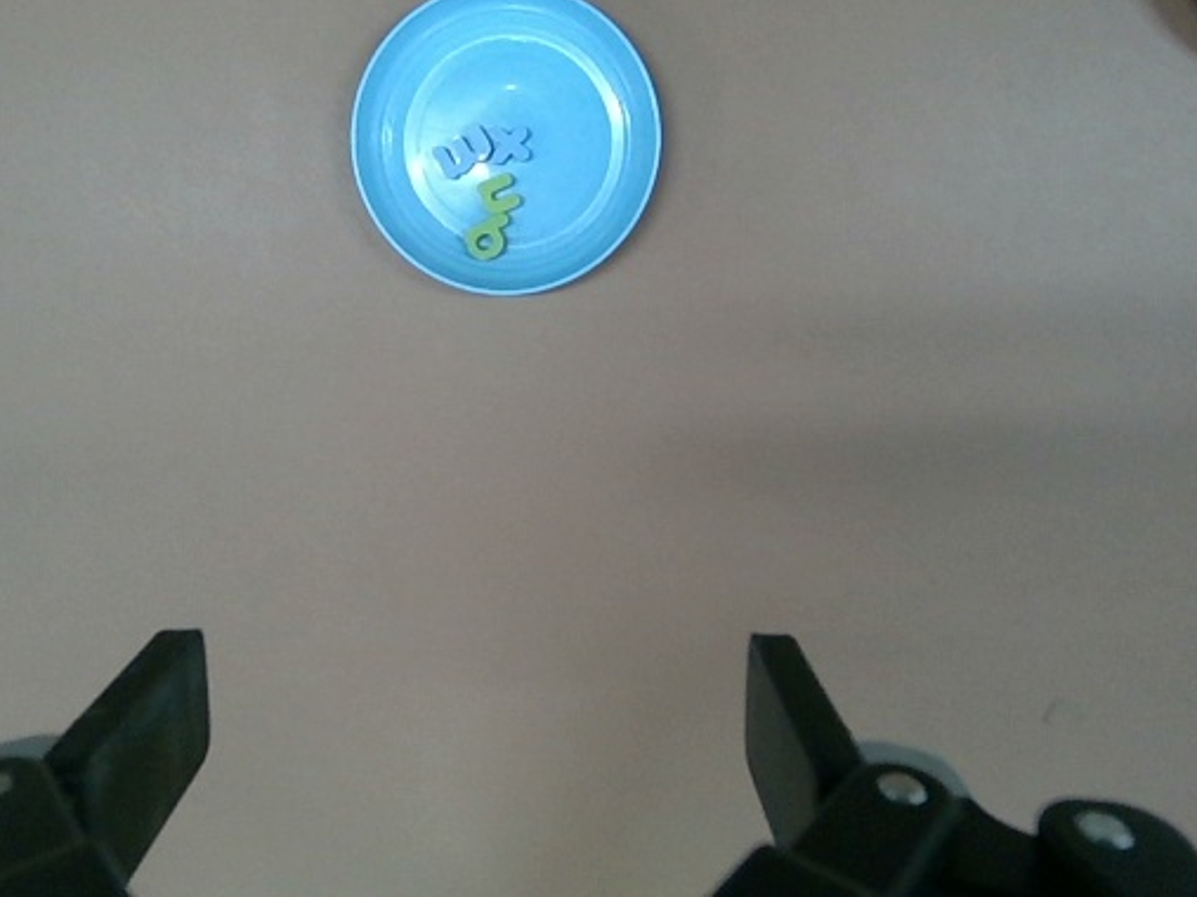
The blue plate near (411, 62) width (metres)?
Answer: ~0.200 metres
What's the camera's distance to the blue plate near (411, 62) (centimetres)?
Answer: ~59.2 centimetres
